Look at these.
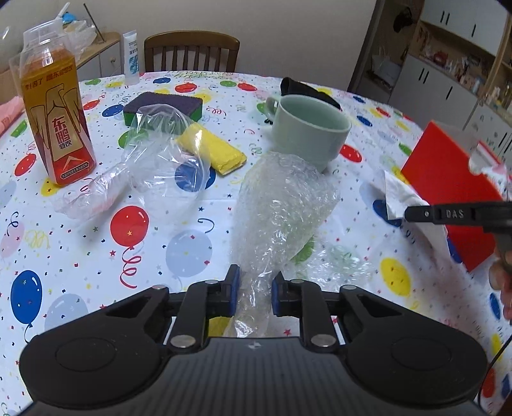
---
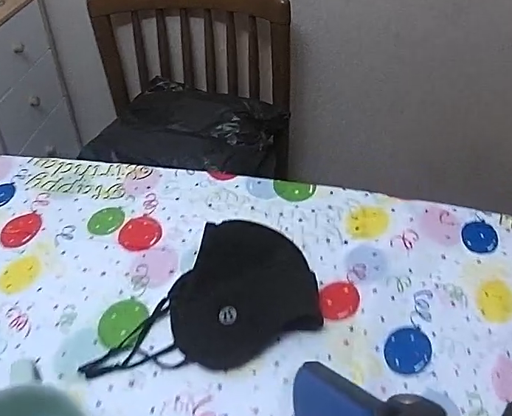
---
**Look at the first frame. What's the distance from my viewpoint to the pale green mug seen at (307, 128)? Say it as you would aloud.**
nine inches

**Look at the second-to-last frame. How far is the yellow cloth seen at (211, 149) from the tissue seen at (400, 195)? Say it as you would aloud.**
nine inches

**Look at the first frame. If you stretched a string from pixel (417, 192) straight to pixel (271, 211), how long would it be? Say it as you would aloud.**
twelve inches

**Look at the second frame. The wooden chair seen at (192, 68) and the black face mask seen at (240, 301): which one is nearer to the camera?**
the black face mask

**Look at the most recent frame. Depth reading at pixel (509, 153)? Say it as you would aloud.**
forty-eight inches

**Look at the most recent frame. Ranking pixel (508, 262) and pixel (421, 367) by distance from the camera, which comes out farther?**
pixel (508, 262)

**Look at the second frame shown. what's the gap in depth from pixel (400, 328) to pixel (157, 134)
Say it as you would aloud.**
twenty-six inches

